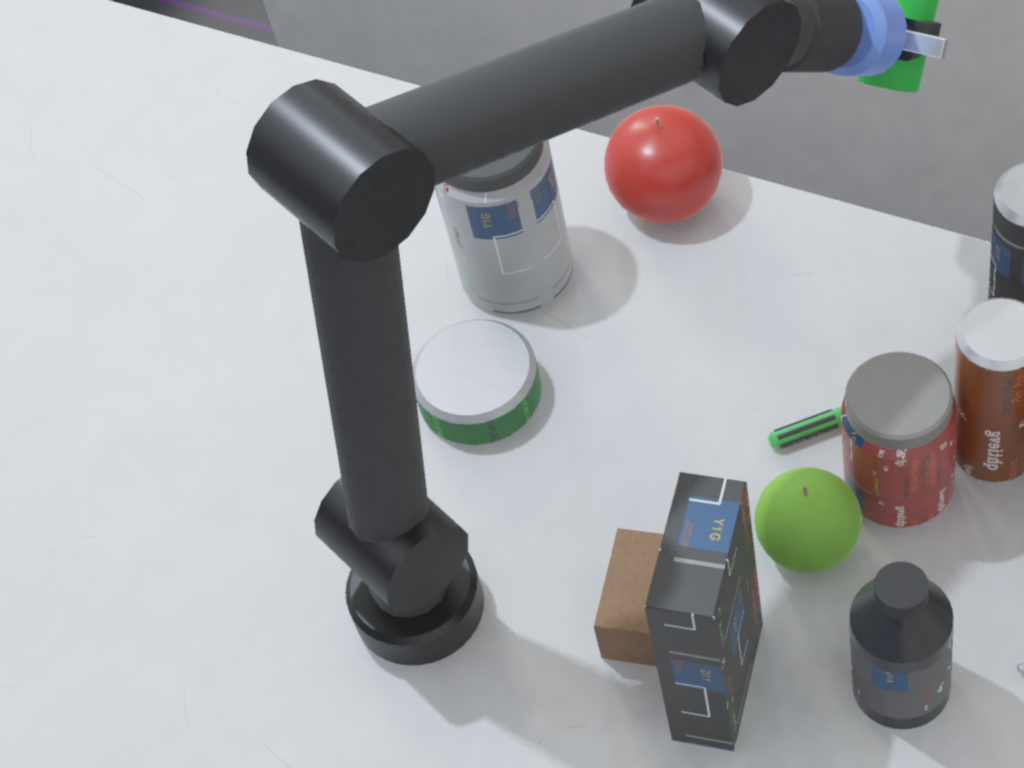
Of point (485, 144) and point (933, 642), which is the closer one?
point (485, 144)

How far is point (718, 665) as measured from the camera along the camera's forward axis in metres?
1.188

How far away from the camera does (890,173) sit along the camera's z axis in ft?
6.655

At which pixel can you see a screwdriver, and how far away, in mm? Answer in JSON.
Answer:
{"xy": [805, 429], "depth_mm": 1386}

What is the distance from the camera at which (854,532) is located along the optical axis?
1.308m

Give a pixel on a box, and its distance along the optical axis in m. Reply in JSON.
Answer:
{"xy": [705, 610], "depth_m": 1.145}

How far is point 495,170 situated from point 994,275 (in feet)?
1.076

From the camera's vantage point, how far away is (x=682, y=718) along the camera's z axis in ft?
4.132

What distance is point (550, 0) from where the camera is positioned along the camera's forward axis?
80.78 inches

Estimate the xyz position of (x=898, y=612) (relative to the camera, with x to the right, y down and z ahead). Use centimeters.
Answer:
(21.4, 12.7, 118.3)

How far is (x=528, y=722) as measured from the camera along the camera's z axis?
1312 millimetres

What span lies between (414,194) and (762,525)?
14.86 inches

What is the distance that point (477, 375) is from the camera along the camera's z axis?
4.665ft

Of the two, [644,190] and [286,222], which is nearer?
[644,190]

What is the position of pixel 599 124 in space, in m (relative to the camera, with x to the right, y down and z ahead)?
(0.089, -0.265, 2.179)

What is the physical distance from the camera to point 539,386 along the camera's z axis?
1436 mm

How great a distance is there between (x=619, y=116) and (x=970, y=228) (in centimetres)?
36.9

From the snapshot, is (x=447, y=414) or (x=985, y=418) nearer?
(x=985, y=418)

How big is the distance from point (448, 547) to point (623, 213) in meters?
0.354
